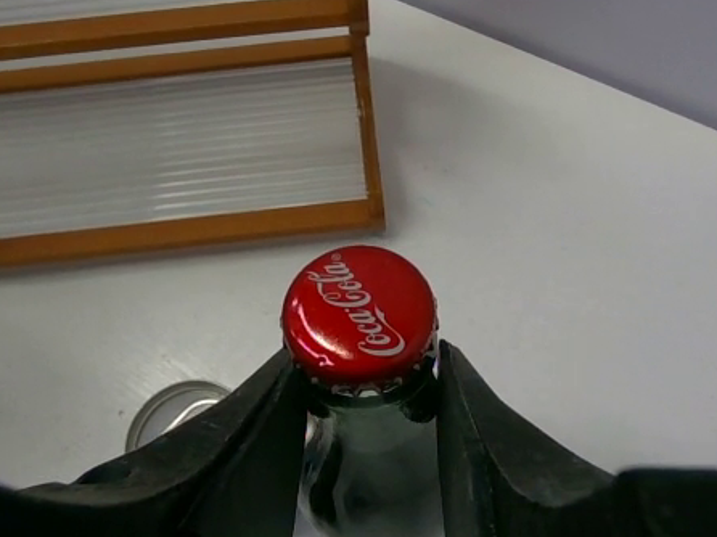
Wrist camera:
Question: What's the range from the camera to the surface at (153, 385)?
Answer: 40.7 centimetres

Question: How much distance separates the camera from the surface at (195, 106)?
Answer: 52.5 centimetres

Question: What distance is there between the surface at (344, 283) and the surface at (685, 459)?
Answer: 32.1 centimetres

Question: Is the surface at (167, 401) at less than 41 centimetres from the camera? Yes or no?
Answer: yes

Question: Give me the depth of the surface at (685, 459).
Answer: 35.7 centimetres

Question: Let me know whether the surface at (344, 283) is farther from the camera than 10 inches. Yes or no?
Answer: no

